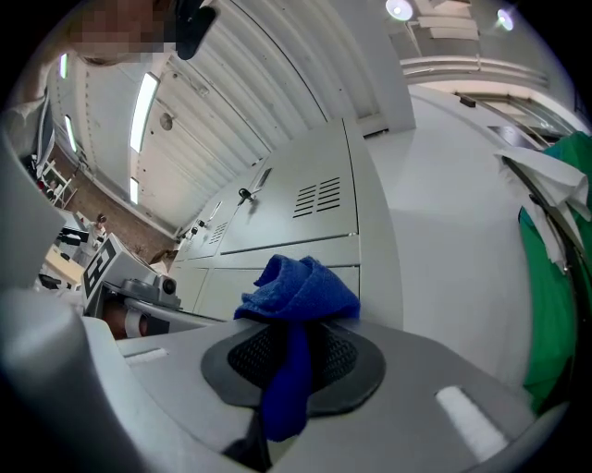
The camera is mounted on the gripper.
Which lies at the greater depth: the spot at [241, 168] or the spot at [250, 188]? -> the spot at [241, 168]
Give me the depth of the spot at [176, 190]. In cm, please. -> 229.4cm
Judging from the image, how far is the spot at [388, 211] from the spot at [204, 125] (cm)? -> 213.8cm
